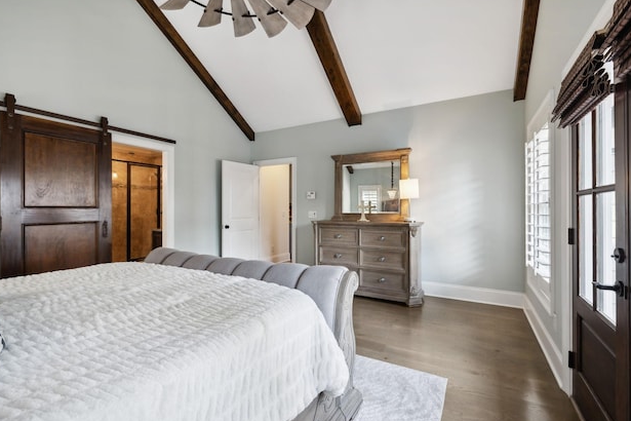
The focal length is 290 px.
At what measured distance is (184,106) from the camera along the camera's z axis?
4.19 metres

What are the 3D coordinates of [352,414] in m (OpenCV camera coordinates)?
(0.21, 1.15, 1.63)

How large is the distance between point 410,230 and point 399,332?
1230mm

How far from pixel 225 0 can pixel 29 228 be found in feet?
10.5

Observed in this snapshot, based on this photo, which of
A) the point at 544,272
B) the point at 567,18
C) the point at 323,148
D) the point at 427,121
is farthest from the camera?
the point at 323,148

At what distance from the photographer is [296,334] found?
1150 millimetres

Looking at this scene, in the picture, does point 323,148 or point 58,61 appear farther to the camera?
point 323,148

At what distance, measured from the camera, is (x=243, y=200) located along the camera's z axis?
16.6ft

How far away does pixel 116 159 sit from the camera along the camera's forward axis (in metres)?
5.58

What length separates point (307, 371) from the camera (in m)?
1.18

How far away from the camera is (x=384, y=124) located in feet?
14.0

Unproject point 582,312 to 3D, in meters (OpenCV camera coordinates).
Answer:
(1.54, 0.59, 1.66)

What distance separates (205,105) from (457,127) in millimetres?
3732

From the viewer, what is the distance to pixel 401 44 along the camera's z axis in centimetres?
339

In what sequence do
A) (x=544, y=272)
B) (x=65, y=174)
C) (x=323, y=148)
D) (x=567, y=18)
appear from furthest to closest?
(x=323, y=148) > (x=65, y=174) > (x=544, y=272) > (x=567, y=18)

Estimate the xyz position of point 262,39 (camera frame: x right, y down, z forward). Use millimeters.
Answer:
(-692, -2215, 3712)

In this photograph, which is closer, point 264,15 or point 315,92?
point 264,15

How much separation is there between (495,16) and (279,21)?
7.50 ft

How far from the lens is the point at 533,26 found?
2.80 m

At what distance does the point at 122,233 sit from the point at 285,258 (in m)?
3.30

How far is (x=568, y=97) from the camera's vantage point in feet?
5.11

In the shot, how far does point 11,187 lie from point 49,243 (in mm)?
617

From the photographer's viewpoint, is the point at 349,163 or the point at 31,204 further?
the point at 349,163
